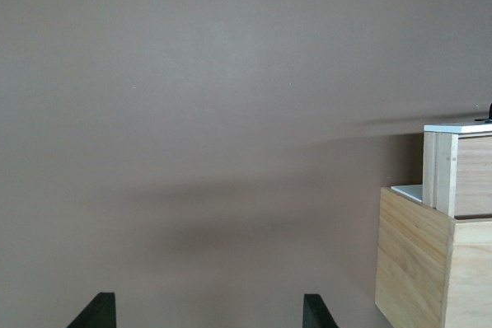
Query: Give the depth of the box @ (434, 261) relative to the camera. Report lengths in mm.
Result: 455 millimetres.
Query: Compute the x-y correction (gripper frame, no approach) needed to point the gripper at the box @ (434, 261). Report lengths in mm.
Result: 303 millimetres right, 82 millimetres down.
